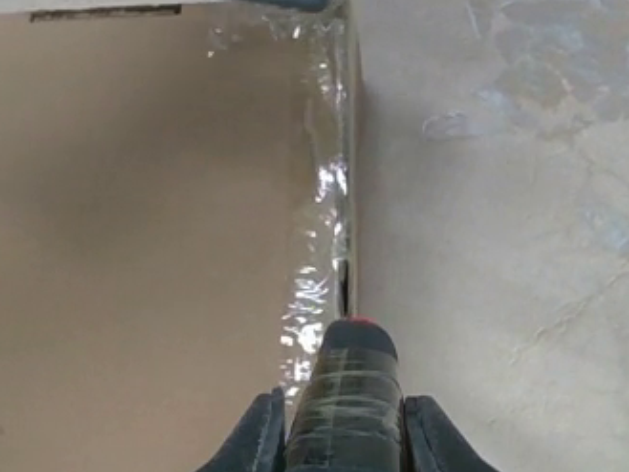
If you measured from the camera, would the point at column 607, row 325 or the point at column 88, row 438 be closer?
point at column 88, row 438

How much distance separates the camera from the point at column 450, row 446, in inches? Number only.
4.1

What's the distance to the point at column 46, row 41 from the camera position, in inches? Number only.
12.5

